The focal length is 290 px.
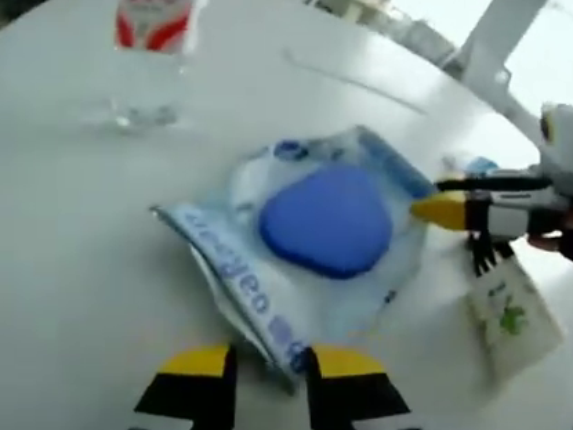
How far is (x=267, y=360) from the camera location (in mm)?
120

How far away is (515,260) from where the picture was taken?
17.0 cm

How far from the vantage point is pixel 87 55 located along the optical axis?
0.217 meters

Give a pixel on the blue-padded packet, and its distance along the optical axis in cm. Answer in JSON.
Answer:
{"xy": [315, 237], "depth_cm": 16.5}

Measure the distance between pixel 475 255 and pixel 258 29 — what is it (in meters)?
0.436

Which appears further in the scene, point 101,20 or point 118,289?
point 101,20

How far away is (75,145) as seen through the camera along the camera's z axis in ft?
0.497

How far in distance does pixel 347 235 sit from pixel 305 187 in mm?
41

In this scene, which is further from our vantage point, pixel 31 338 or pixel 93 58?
pixel 93 58

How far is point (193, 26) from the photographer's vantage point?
13.4 centimetres

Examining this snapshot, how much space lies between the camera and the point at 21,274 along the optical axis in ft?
0.315

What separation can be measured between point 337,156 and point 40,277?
0.214 m

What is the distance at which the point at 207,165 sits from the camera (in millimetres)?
183

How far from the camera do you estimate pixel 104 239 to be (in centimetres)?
12.7

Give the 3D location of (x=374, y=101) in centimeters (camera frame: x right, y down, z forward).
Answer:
(12.4, -15.7, 37.3)

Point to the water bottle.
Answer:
[155,15]

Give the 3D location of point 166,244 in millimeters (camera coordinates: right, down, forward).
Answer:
(-61, 15, 140)

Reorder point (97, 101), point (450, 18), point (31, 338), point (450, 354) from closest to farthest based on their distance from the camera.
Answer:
point (31, 338) → point (450, 354) → point (97, 101) → point (450, 18)
